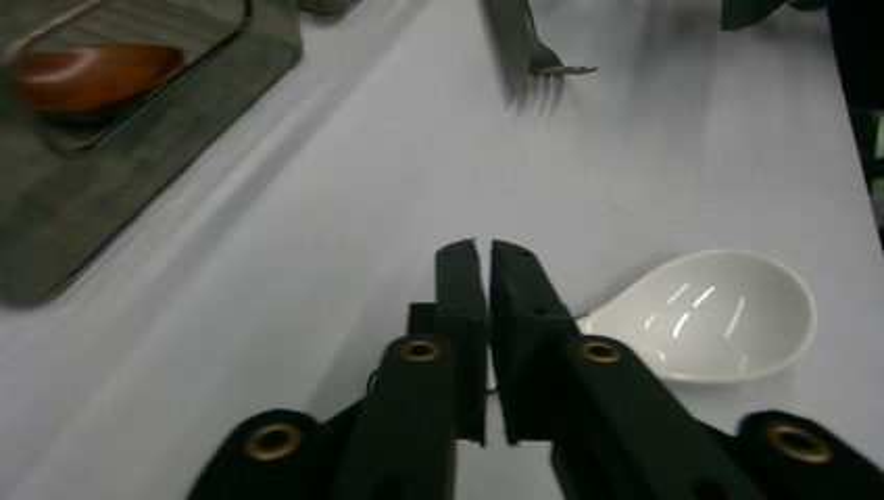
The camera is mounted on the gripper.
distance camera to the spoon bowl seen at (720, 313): 5.7 inches
